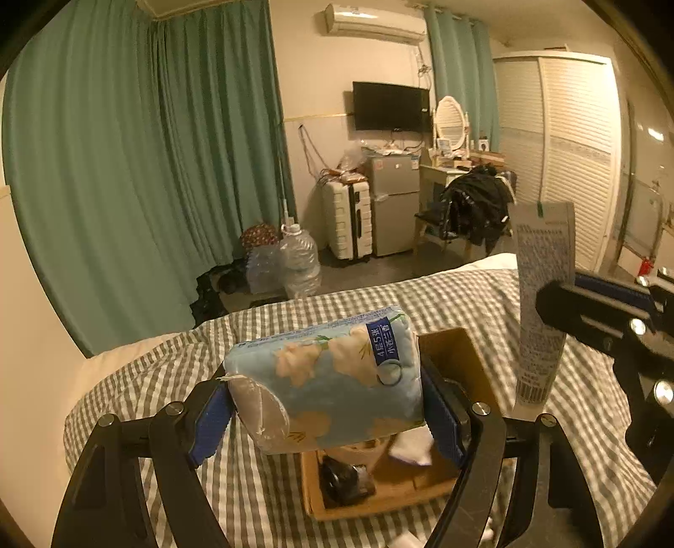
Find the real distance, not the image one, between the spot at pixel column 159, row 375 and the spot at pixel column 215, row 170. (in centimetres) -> Approx. 198.4 cm.
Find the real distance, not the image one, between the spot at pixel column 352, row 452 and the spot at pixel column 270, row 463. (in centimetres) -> Approx. 11.1 cm.
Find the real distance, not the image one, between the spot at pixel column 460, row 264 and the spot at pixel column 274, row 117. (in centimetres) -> Approx. 187.0 cm.
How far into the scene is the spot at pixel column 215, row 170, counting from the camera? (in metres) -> Approx. 1.826 m.
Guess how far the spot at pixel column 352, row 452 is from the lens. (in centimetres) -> Approx. 25.3 cm.
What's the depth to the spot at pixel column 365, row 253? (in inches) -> Approx. 77.9 in.
